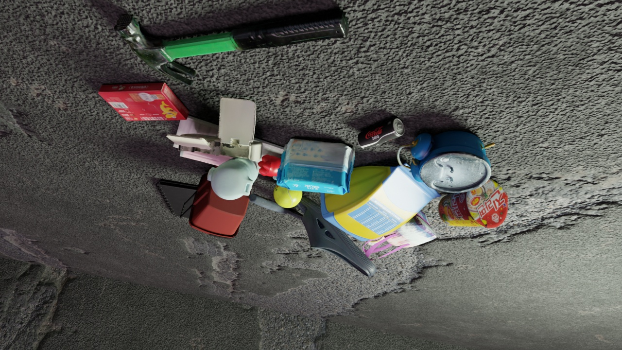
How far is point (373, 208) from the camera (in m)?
0.885
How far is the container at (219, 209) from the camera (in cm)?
103.4
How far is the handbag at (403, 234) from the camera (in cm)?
106.5
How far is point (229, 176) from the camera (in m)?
0.797
